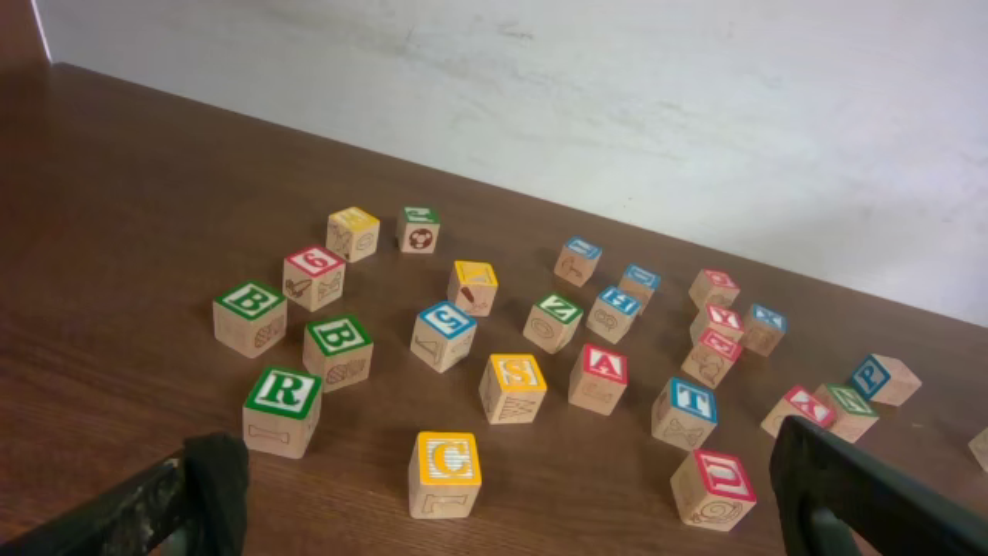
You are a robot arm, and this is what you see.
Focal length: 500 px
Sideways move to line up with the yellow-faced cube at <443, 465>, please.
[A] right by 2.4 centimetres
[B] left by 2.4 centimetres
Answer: B
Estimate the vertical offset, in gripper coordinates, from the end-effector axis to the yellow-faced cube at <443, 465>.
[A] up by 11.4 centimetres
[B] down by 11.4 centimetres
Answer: B
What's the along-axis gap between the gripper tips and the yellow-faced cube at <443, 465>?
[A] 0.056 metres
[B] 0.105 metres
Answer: B
